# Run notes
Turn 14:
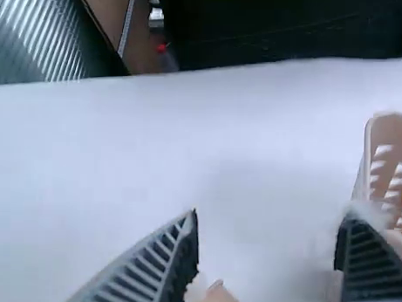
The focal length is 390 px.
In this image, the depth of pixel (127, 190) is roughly 15.4 in.
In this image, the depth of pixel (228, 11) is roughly 23.0 in.
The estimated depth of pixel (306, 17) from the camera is 23.2 in.
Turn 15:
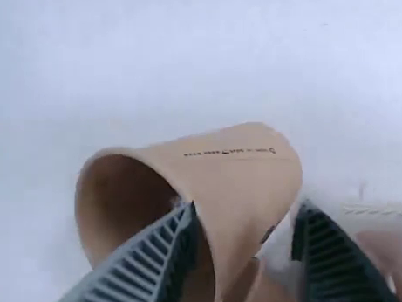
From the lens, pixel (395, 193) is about 8.4 in away.
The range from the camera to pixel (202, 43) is 9.3 in.
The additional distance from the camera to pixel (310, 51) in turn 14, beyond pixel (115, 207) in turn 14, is 10.5 in.
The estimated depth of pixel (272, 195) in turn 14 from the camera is 14.4 in.
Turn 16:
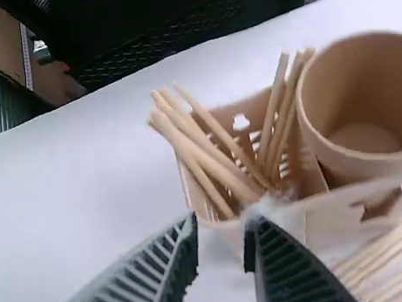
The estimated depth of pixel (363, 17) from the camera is 15.7 in.
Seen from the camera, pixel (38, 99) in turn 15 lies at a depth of 9.5 in.
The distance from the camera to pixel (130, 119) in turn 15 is 9.2 in.
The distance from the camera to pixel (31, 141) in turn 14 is 17.4 in.
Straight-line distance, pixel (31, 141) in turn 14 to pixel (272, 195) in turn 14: 10.5 in.
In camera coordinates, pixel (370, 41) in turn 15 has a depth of 8.9 in.
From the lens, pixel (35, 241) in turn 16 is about 15.3 in away.
